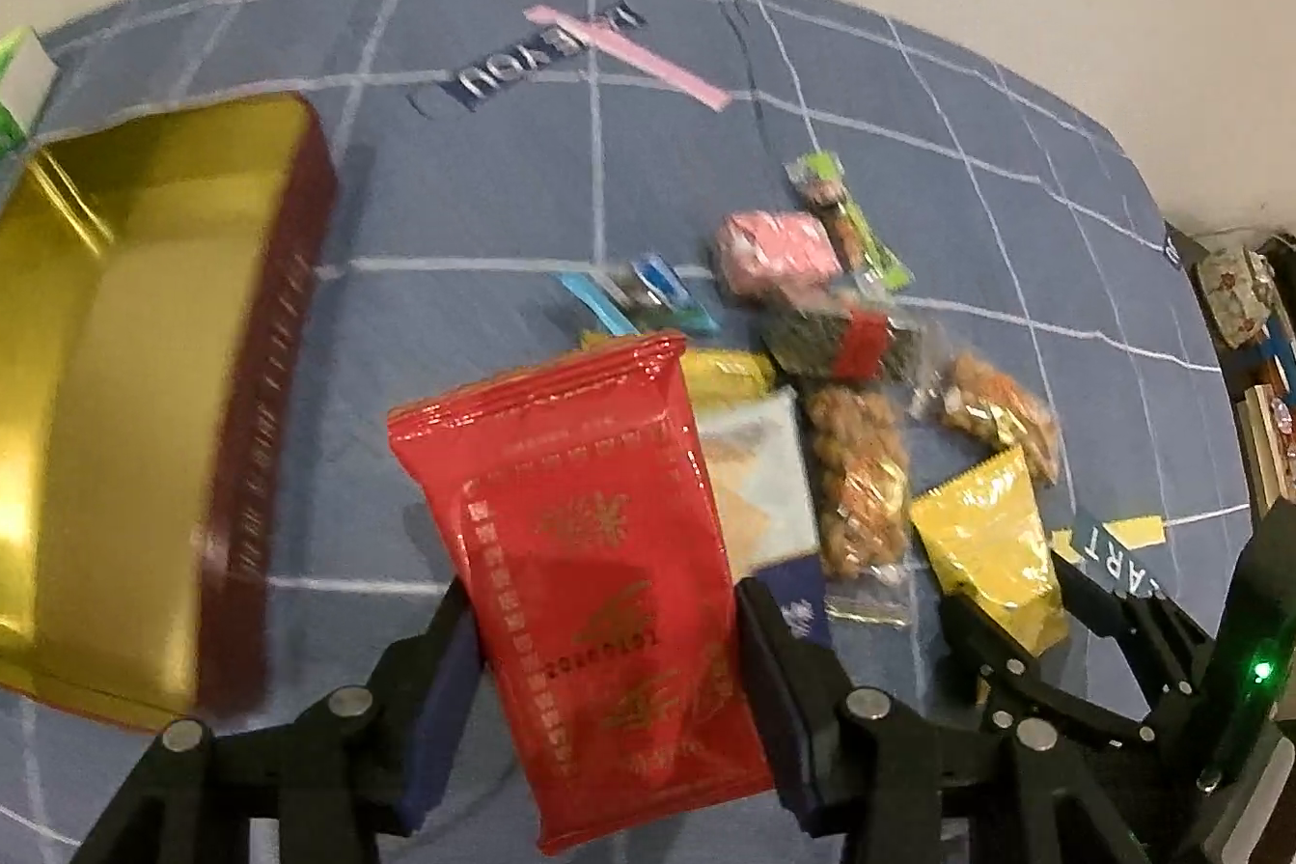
Input: When the wrist drifts left in the image from above the yellow packet at (986, 545), is it going toward or away from the red snack packet at (591, 565)?
Output: toward
Input: Does `assert z(the red snack packet at (591, 565)) <= z(the yellow packet at (986, 545))` pass, with z the distance along the camera's optical axis?
Output: yes
Input: From the camera's angle, does the red snack packet at (591, 565) head right if it's pushed away from the yellow packet at (986, 545)?
Output: no
Input: Suppose the open gold toffee tin at (262, 381) and a cup placed at the exact middle of the image trade positions. Which way does the open gold toffee tin at (262, 381) travel, right or left?
Output: right
